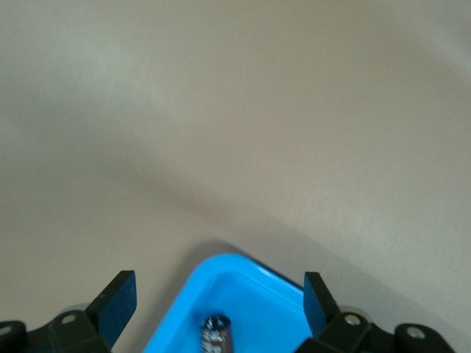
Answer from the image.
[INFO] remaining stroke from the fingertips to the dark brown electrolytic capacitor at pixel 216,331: 7.9 centimetres
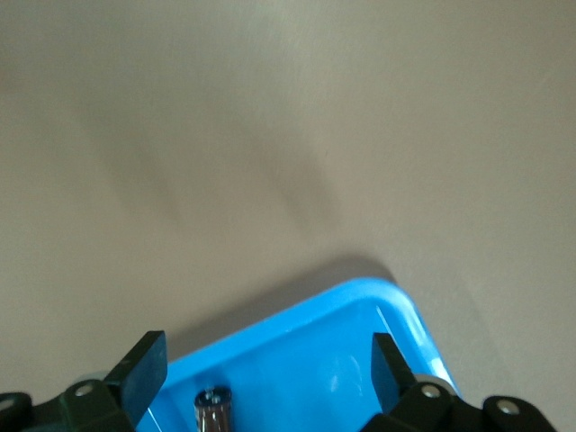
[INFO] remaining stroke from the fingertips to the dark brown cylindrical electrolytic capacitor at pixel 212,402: 9.5 centimetres
